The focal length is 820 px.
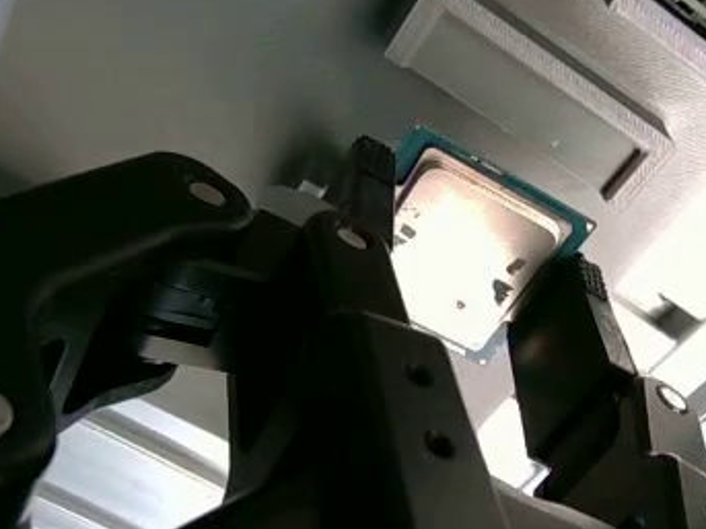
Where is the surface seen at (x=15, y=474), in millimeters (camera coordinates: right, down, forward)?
(-27, 17, 67)

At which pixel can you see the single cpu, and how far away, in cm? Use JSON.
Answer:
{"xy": [490, 250], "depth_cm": 15.0}

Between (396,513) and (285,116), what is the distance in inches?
4.76

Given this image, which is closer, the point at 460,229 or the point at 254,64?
the point at 460,229

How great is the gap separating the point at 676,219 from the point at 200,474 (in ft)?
0.509

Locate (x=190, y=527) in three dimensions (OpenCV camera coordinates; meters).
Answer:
(-0.014, 0.023, 0.072)

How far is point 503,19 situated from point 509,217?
4.2 centimetres

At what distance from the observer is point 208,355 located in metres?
0.115

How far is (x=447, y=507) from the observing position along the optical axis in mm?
73

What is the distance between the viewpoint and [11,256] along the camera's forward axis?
89 mm

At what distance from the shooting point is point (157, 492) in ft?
0.821

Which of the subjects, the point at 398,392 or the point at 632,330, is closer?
the point at 398,392

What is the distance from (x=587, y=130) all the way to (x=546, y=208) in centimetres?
2.4

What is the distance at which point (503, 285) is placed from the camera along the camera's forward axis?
15.3cm

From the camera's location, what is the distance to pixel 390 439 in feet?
0.254

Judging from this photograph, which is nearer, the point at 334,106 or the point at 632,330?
the point at 334,106

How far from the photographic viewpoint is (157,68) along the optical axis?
0.176m

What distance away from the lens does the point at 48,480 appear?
25.3cm
